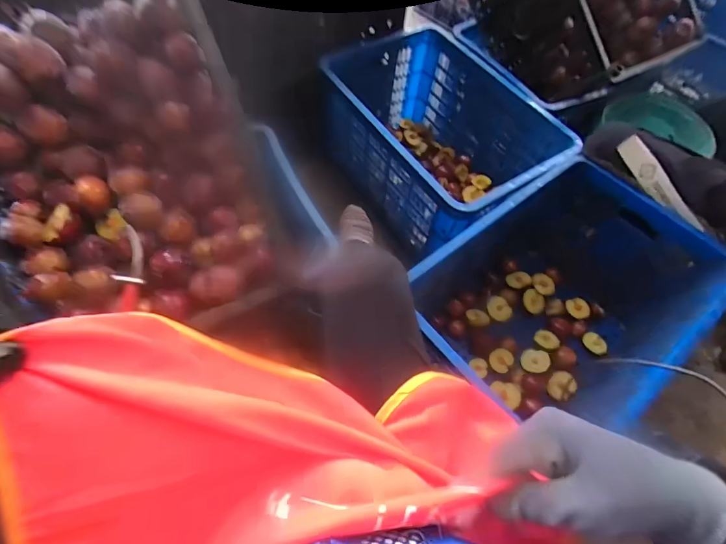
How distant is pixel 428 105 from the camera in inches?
45.17

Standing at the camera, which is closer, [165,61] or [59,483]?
[59,483]

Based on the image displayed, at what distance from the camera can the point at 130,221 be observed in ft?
1.677

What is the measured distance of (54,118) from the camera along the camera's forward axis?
1.705ft

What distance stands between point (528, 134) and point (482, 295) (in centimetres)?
40.9

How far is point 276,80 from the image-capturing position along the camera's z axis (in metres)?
0.938

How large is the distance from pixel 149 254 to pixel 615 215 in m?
0.894

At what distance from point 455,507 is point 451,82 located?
108.0 cm

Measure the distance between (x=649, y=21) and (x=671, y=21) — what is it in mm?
43

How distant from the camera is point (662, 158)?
747 mm

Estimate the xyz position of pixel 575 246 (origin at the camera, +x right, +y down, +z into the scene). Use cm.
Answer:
(52.9, -6.4, 93.8)

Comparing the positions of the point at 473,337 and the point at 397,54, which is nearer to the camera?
the point at 473,337

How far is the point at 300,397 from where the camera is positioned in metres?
0.390

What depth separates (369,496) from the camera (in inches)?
10.15

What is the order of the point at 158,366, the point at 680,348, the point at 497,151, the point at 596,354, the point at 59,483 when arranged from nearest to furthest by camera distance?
the point at 59,483 → the point at 158,366 → the point at 680,348 → the point at 596,354 → the point at 497,151

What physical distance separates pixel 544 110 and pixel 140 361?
0.927 meters

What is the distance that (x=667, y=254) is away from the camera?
0.719 m

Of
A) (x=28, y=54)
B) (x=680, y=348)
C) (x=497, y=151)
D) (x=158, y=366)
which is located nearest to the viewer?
(x=158, y=366)

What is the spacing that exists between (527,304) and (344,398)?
2.265 ft

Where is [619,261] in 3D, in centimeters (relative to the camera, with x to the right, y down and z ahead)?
(57.0, -2.2, 83.6)

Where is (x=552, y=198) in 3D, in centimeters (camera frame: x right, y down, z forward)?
(48.1, -18.5, 95.1)

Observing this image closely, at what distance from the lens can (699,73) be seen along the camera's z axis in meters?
1.091

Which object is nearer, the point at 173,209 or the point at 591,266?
the point at 173,209
